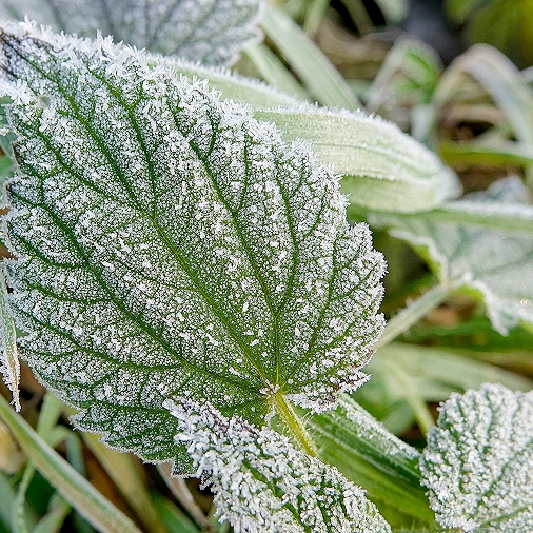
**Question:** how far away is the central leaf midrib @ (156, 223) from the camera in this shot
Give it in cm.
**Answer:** 12.0cm

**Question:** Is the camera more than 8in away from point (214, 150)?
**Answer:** no

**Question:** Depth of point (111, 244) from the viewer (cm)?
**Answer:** 11.9cm

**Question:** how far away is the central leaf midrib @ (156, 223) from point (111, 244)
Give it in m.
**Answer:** 0.007m

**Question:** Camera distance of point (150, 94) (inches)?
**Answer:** 4.6in

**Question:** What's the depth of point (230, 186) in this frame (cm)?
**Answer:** 11.9cm

